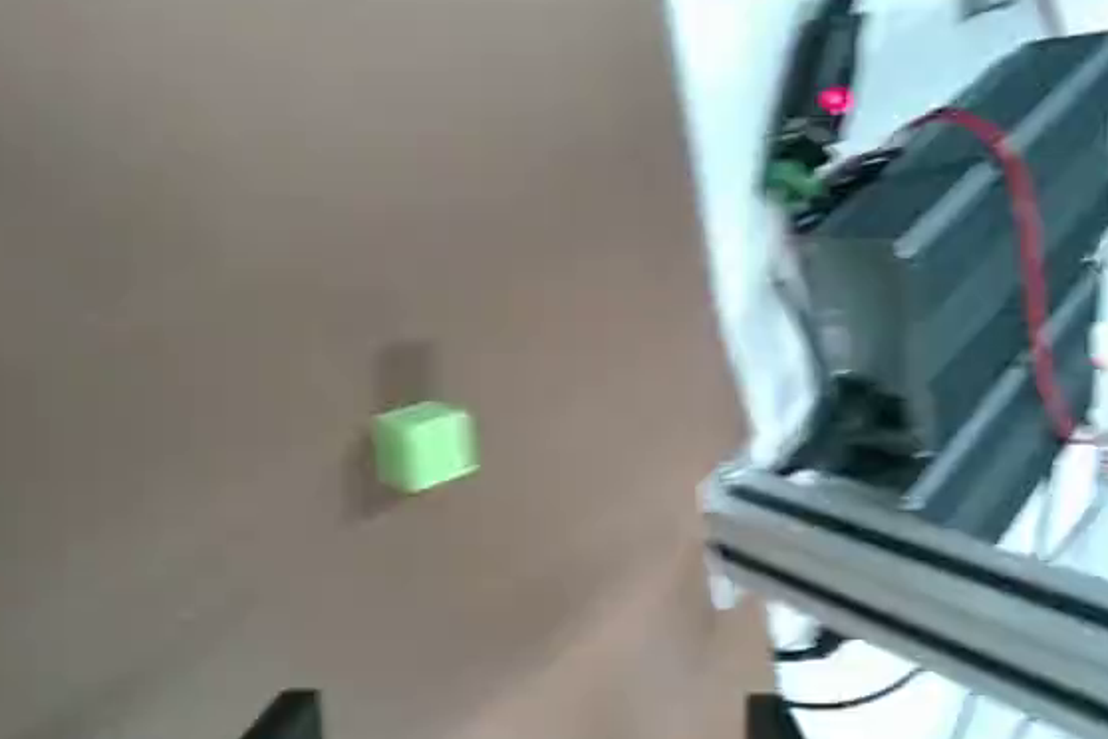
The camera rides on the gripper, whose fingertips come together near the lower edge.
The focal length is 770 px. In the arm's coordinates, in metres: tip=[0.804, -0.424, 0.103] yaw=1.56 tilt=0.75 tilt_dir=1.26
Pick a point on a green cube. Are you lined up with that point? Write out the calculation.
Green cube: at (421, 451)
Going straight down, the gripper lands at: (318, 539)
Offset right in the image ≈ 0.024 m
Offset up in the image ≈ 0.029 m
Image right, in the arm's axes = (cos(yaw), sin(yaw)) = (cos(1.56), sin(1.56)) = (0.011, 1.000)
Image up, in the arm's axes = (-sin(yaw), cos(yaw)) = (-1.000, 0.011)
Move = offset right × image right + offset up × image up = 0.024 × (0.011, 1.000) + 0.029 × (-1.000, 0.011) = (-0.029, 0.024) m
New position = tip + move = (0.804, -0.424) + (-0.029, 0.024) = (0.775, -0.400) m
Distance to move = √((-0.029)² + 0.024²) = 0.038 m
Lined up (within 0.02 m)? 0.038 ≥ 0.02, so no
